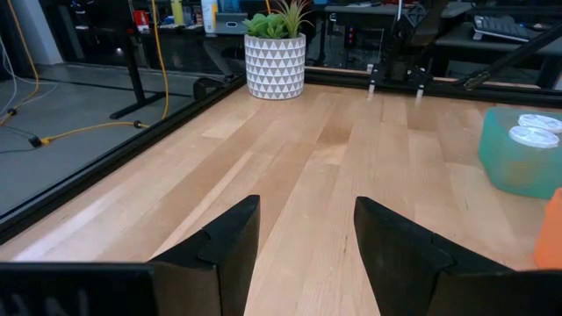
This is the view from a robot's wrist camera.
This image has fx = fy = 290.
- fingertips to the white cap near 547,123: 0.415 metres
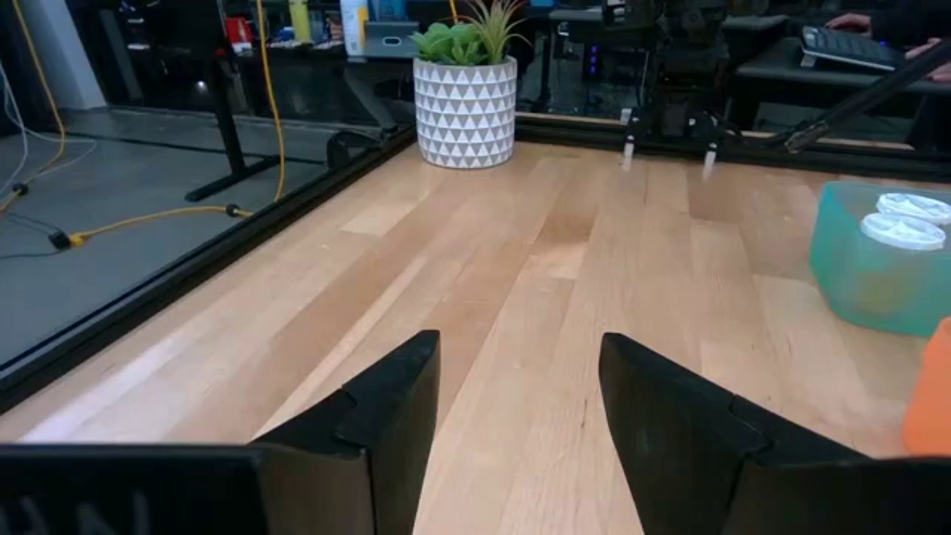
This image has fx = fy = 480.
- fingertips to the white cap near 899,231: 0.350 metres
